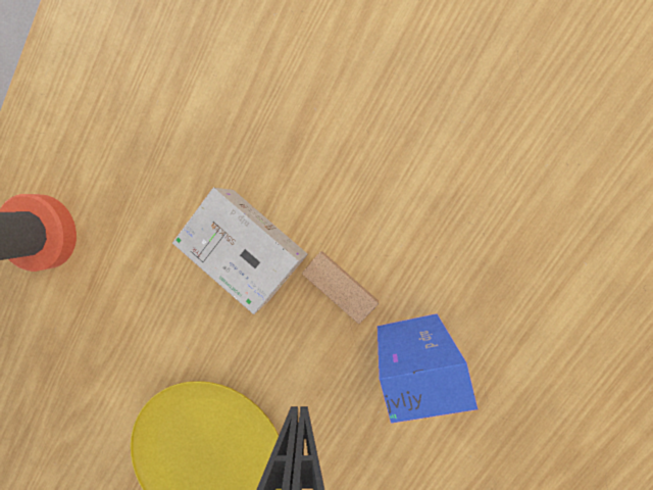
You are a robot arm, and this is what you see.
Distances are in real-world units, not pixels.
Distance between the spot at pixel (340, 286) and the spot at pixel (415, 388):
5.1 inches
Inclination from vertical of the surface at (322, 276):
90 deg
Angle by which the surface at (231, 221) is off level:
0 deg
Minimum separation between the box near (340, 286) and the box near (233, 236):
0.3 inches
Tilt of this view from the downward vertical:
10 deg
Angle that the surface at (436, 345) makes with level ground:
90 deg
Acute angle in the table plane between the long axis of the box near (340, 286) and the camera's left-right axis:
41 deg
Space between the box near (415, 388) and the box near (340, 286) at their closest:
0.7 inches
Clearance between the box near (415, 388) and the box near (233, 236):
4.2 inches
